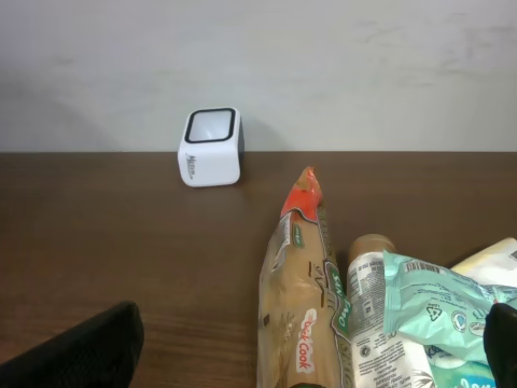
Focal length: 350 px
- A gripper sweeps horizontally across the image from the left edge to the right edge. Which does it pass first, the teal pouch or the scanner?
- the scanner
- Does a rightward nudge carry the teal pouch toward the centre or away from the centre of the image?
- away from the centre
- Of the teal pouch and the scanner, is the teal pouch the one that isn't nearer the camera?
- no
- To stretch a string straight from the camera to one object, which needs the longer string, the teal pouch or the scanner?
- the scanner
